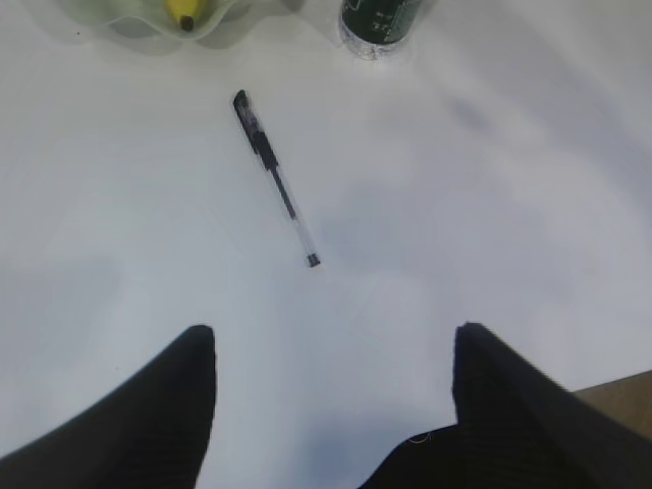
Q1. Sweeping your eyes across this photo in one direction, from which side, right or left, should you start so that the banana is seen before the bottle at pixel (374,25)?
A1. left

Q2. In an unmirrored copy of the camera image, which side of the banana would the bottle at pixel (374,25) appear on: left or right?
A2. right

